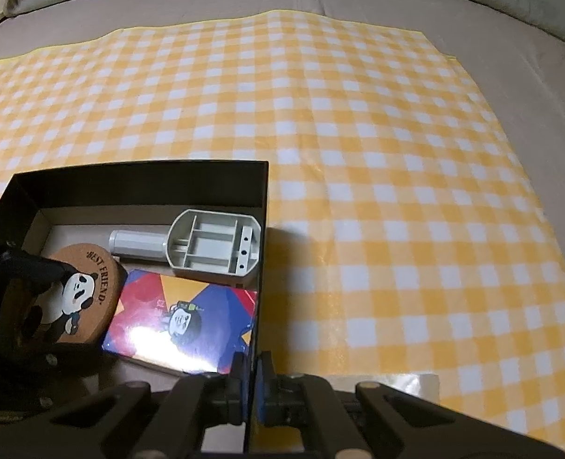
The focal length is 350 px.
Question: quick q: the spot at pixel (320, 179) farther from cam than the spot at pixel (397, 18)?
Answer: No.

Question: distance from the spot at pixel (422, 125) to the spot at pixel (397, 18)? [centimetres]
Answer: The direct distance between the spot at pixel (422, 125) and the spot at pixel (397, 18) works out to 33.8 centimeters.

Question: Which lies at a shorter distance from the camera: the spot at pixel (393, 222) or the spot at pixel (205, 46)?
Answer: Comparing how far the spot at pixel (393, 222) and the spot at pixel (205, 46) are from the camera, the nearer is the spot at pixel (393, 222).

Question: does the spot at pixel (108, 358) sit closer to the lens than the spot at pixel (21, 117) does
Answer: Yes.

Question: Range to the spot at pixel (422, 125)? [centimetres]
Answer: The spot at pixel (422, 125) appears at a camera distance of 34.2 centimeters.

